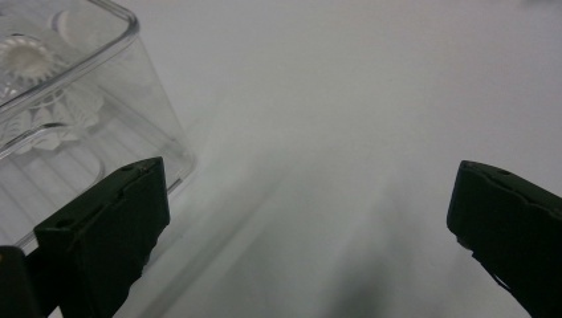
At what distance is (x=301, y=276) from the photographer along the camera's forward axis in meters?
0.121

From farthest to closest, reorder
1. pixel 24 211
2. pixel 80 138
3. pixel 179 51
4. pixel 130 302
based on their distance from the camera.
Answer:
pixel 179 51 > pixel 80 138 > pixel 24 211 > pixel 130 302

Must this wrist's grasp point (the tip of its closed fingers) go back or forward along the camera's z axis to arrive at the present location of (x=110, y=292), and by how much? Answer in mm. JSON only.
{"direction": "back", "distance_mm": 49}

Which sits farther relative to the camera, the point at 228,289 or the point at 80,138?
the point at 80,138

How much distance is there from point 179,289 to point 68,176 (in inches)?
3.41

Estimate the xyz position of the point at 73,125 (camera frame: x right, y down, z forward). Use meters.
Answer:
(-0.121, -0.020, 0.166)

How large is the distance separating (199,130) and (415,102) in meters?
0.130

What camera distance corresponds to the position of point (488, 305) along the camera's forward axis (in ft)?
0.378

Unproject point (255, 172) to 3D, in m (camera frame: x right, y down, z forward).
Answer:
(-0.013, 0.007, 0.149)

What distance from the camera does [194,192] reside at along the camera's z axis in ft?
0.468

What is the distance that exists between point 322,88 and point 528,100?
12.7 cm

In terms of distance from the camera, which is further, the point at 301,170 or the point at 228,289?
the point at 301,170

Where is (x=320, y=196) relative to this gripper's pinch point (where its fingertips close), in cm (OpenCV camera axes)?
(0.9, 1.1, 2.8)

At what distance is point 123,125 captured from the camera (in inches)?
6.57

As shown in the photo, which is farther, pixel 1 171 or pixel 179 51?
pixel 179 51

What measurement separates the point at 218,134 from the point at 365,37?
13.2 centimetres

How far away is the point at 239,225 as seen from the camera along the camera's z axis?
0.133 metres

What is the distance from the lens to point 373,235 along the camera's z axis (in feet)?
0.429

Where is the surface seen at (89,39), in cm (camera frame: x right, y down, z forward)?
(-14.4, -9.1, 21.5)

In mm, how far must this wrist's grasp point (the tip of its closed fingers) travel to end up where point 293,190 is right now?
31

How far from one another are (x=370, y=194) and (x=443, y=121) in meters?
0.069

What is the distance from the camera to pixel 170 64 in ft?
0.644

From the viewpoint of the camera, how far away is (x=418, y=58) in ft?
0.646

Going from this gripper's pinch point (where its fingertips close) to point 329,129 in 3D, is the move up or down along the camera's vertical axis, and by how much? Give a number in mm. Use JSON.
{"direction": "up", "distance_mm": 25}

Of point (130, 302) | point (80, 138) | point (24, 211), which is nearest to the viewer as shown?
point (130, 302)

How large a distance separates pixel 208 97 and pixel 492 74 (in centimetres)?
18.5

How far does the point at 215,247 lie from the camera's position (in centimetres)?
12.8
